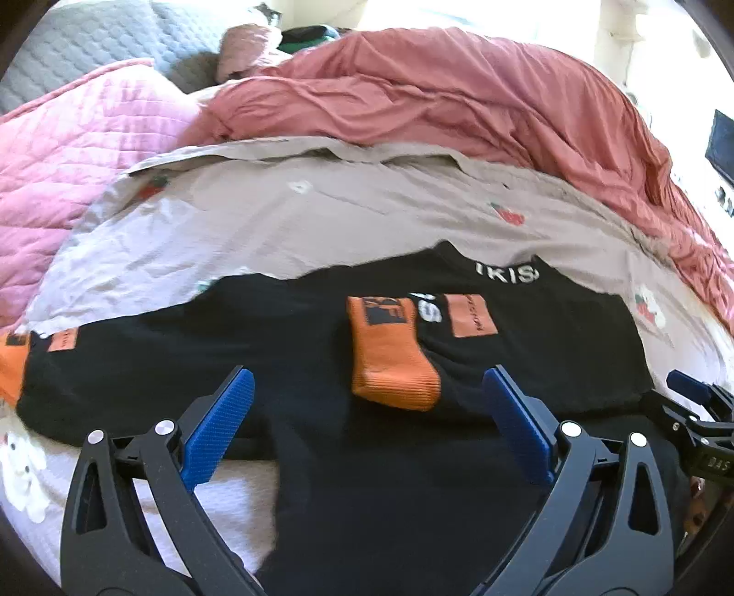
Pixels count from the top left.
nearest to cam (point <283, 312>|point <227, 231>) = point <283, 312>
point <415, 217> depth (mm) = 349
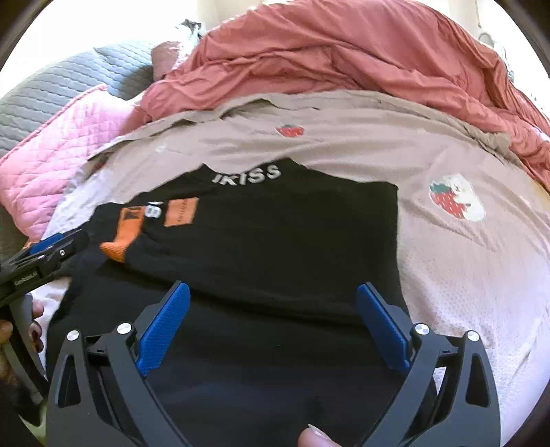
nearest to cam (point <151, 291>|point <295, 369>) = point <295, 369>
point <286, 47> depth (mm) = 396
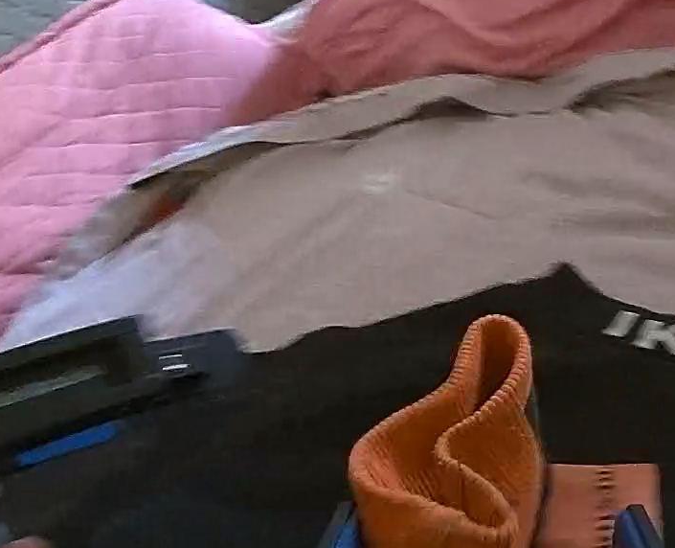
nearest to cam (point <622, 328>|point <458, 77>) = point <622, 328>
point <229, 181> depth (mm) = 558
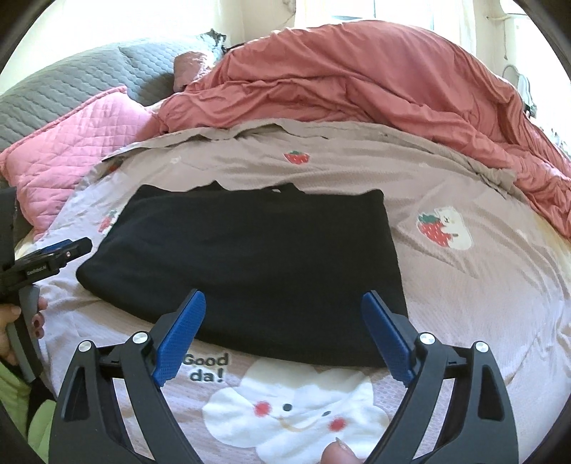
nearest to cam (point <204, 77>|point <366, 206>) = point <366, 206>
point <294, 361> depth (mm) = 160
